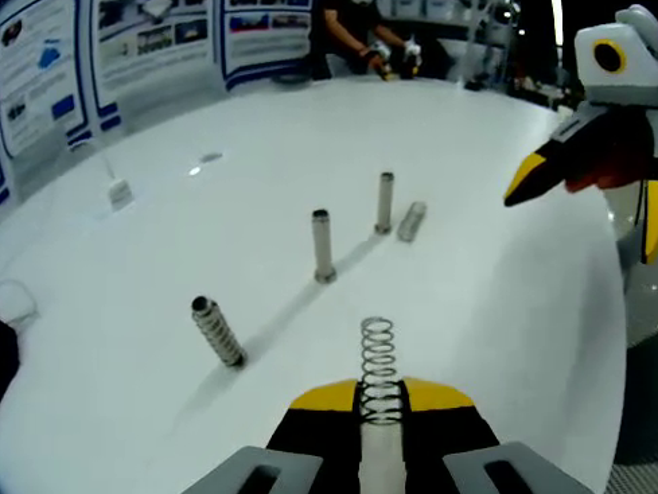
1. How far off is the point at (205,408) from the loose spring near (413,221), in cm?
23.1
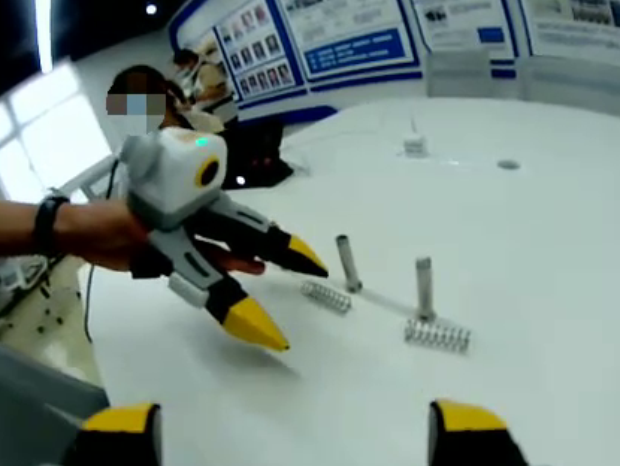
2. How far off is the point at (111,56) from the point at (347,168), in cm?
463.0
